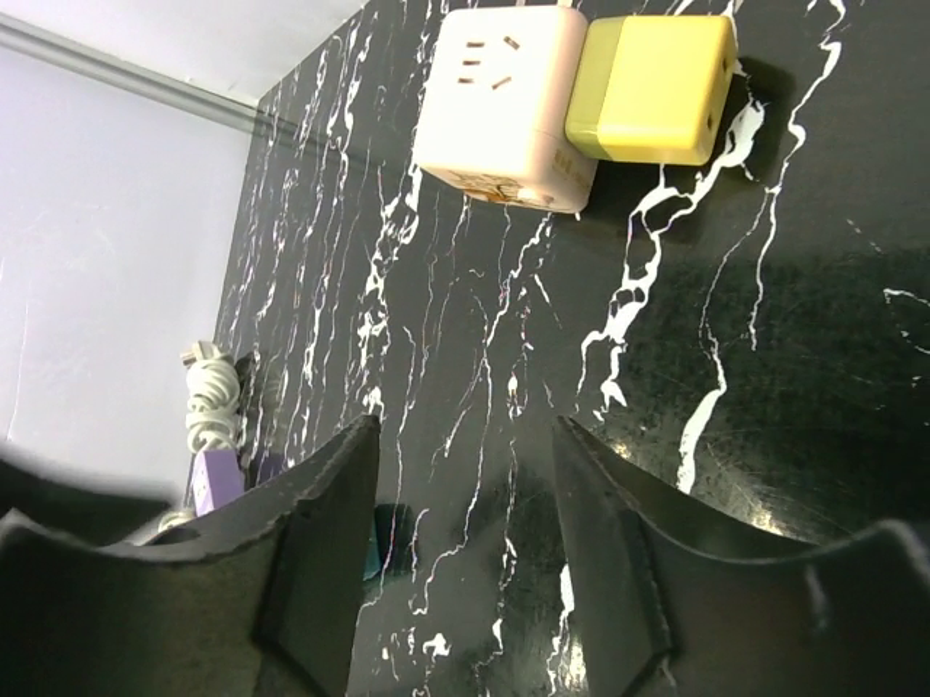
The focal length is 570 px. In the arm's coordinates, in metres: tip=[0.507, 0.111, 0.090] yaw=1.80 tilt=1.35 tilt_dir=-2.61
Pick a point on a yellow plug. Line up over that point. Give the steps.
Yellow plug: at (654, 76)
Where the gripper would land: (645, 455)
Error right in the picture ≈ 0.044 m
Error up in the picture ≈ 0.108 m
Picture right, in the arm's axes = (cos(yaw), sin(yaw)) = (cos(1.80), sin(1.80)) = (-0.227, 0.974)
Picture up, in the arm's axes = (-sin(yaw), cos(yaw)) = (-0.974, -0.227)
Move = error right · picture right + error up · picture up = 0.044 · (-0.227, 0.974) + 0.108 · (-0.974, -0.227) = (-0.115, 0.018) m
New position = tip + move = (0.507, 0.111) + (-0.115, 0.018) = (0.392, 0.129) m
Distance to move = √((-0.115)² + 0.018²) = 0.116 m
Lined up already (within 0.02 m)? 0.116 ≥ 0.02, so no
